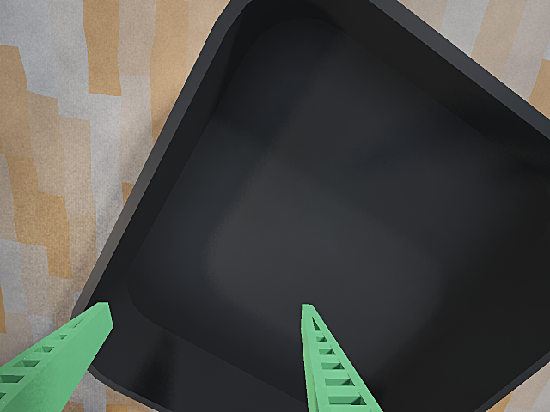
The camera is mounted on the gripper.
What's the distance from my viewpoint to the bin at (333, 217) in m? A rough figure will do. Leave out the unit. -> 0.19
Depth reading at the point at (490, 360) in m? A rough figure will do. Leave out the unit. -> 0.17
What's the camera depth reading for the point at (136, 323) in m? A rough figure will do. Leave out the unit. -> 0.21
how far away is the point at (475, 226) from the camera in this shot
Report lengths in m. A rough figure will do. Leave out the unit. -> 0.19
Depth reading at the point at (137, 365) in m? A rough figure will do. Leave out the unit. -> 0.19
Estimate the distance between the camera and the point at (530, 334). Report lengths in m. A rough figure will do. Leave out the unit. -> 0.16
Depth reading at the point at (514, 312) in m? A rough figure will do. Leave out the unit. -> 0.18
